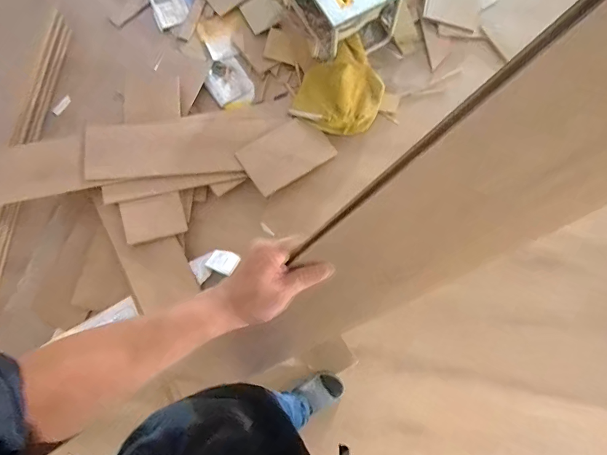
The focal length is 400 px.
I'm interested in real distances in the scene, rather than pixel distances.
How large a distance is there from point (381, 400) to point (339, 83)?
1172 mm

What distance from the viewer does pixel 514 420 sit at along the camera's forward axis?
4.392 feet

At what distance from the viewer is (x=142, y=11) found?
1.845 metres

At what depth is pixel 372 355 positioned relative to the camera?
4.673 feet

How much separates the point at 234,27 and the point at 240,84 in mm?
295

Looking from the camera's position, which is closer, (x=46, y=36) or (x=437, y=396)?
(x=437, y=396)

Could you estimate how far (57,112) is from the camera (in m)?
1.736

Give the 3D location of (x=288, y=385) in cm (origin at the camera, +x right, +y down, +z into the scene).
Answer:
(-5.1, 52.8, 134.9)

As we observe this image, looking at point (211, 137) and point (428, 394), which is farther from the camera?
point (211, 137)

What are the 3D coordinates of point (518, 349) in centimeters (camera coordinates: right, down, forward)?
(73.0, 41.4, 137.2)

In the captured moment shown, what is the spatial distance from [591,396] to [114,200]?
174.4cm

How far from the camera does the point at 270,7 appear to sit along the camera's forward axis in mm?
1768

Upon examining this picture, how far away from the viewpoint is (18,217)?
5.115ft

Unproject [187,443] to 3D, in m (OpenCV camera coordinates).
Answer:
(-0.130, 0.242, 0.454)

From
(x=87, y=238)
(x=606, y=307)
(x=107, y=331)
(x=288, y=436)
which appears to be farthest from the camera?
(x=87, y=238)

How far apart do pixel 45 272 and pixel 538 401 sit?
1.873 meters

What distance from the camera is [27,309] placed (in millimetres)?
1620

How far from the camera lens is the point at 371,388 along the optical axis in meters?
1.408

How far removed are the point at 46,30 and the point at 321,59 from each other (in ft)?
3.769

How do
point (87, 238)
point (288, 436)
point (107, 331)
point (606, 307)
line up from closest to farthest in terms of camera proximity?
point (107, 331), point (288, 436), point (606, 307), point (87, 238)

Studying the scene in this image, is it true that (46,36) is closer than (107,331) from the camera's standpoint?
No

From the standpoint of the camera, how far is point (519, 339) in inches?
54.25

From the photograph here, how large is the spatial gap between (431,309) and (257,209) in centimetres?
72.3
